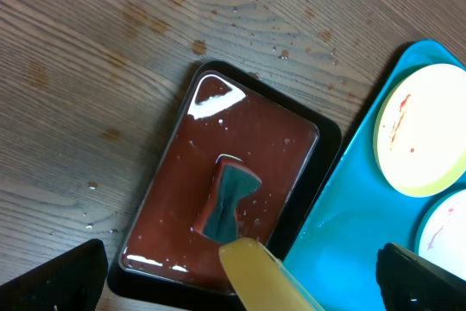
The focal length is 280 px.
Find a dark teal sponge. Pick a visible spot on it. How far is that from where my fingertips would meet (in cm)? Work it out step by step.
Where the fingertips would meet: pixel (240, 255), depth ≈ 9.5 cm
Dark teal sponge: pixel (225, 205), depth ≈ 31.7 cm
Forward = object depth − fingertip depth = 31.7 − 9.5 = 22.2 cm
Right of the fingertips ≈ -1.9 cm
Down from the fingertips ≈ 2.1 cm
Distance = √(forward² + right² + down²) = √(22.2² + (-1.9)² + 2.1²) = 22.4 cm
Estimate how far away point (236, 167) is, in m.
0.315
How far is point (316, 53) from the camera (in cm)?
34.0
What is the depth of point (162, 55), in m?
0.294
